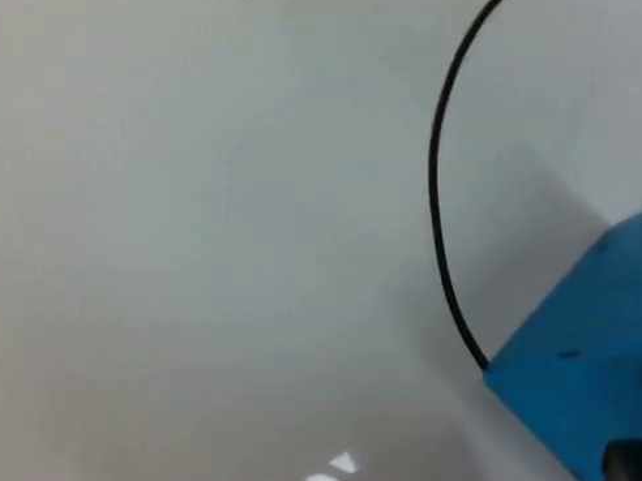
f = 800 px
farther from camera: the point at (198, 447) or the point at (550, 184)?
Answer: the point at (550, 184)
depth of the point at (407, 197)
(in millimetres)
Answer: 169 mm
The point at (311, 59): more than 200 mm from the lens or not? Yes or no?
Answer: no
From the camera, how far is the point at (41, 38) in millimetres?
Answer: 159 mm
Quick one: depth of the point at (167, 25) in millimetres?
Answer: 166 mm
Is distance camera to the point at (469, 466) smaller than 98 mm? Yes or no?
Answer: no
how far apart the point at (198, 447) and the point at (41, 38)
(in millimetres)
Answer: 84 mm
